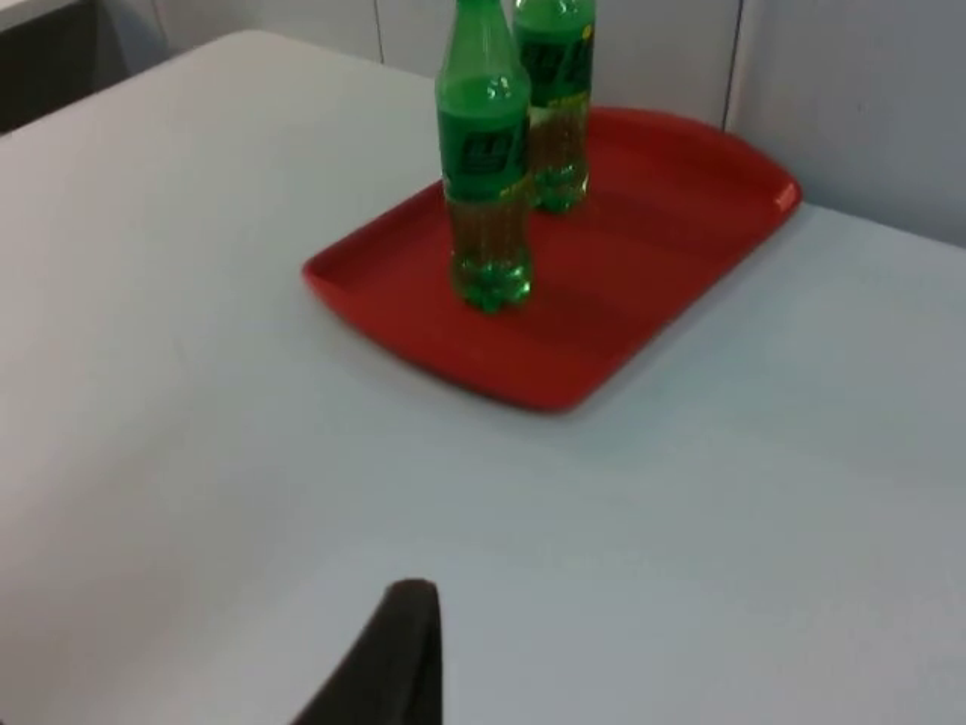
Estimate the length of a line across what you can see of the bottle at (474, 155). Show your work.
True size ≈ 5.6 cm
Edges: (441, 156), (527, 155)
Size in pixels = √((527 − 441)² + (156 − 155)²) = 86 px
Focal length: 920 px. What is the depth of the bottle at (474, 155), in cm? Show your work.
Depth = focal length × true size ÷ size in pixels = 920 × 5.6 ÷ 86 = 59.9 cm
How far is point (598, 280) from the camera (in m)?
0.701
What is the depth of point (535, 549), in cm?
51.7
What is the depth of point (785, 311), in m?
0.666
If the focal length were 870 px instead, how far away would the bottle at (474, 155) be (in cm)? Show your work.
Depth = focal length × true size ÷ size in pixels = 870 × 5.6 ÷ 86 = 56.7 cm
